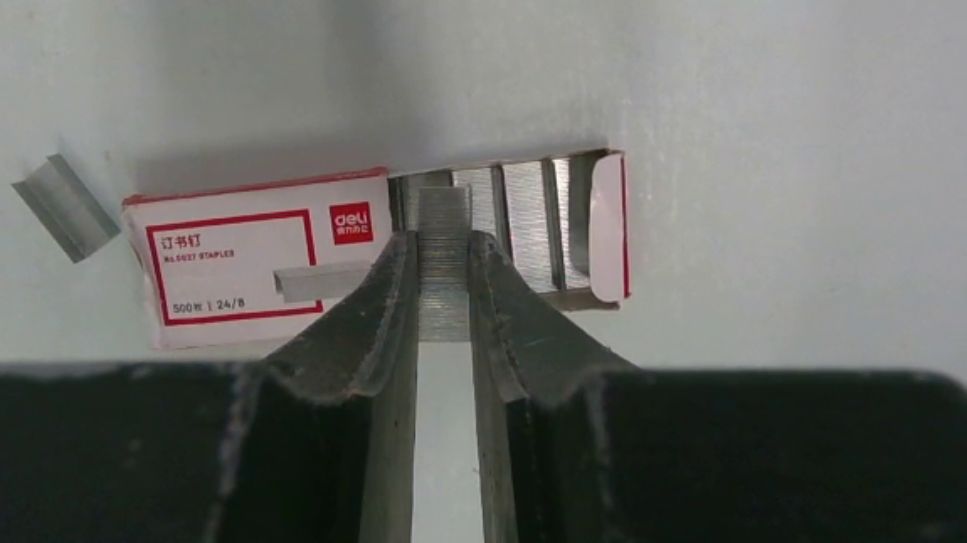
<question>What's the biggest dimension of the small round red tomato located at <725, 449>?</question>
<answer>I can't tell, because I don't see any small round red tomato.</answer>
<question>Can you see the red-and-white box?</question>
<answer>Yes</answer>
